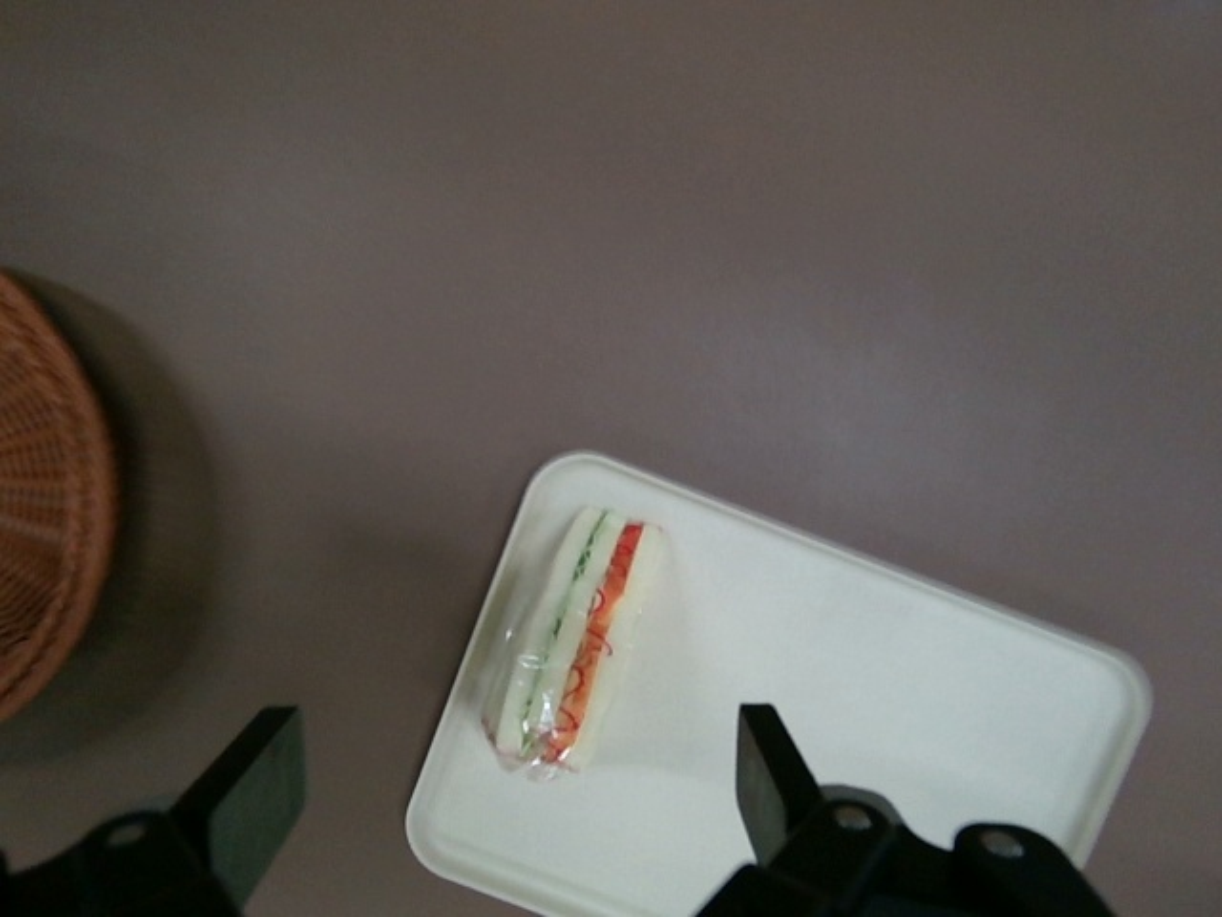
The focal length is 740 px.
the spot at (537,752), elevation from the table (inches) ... 1
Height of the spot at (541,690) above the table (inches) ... 1
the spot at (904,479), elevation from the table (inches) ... 0
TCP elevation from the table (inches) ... 10
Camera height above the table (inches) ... 17
